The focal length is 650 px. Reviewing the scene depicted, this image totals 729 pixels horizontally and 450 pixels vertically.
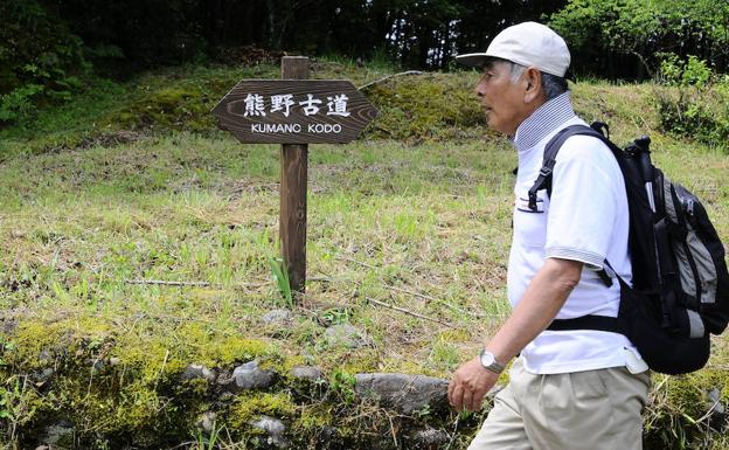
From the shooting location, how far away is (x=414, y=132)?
9.57m

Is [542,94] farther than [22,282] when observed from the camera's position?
No

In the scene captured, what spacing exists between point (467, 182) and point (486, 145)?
2.55 meters

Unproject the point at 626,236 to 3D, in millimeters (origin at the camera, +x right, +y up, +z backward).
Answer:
(695, -31, -1735)

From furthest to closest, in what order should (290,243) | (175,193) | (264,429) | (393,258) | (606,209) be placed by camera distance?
1. (175,193)
2. (393,258)
3. (290,243)
4. (264,429)
5. (606,209)

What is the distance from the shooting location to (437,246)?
4.56 meters

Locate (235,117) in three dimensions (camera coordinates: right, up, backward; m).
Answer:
(-0.69, 0.57, -3.50)

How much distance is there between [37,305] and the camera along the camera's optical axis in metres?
3.39

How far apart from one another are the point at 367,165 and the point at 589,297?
583 centimetres

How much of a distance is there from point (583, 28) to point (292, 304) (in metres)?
13.5

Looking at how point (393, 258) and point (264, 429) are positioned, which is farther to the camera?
point (393, 258)

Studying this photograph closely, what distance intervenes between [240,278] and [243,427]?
3.84 ft

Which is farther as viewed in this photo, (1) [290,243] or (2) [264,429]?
(1) [290,243]

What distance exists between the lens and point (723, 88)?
28.5 feet

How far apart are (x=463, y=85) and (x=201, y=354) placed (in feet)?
28.6

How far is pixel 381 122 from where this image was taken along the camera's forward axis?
980 cm

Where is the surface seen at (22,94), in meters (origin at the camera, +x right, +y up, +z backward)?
(-5.09, 1.95, -9.76)

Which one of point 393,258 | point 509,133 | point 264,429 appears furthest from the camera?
point 393,258

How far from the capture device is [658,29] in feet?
38.6

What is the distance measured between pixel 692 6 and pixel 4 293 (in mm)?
10002

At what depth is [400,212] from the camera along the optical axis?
5.28m

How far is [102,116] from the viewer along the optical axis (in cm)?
967

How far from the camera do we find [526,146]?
6.10 ft
